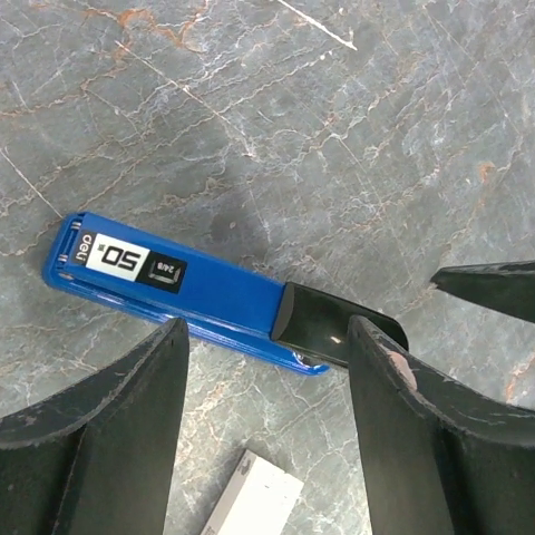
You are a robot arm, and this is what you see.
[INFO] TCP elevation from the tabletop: 8.6 cm
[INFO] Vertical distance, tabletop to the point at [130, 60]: 0.0 cm
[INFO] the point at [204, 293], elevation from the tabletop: 4.4 cm
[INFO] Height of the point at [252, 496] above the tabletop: 1.5 cm
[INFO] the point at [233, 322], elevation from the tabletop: 4.6 cm
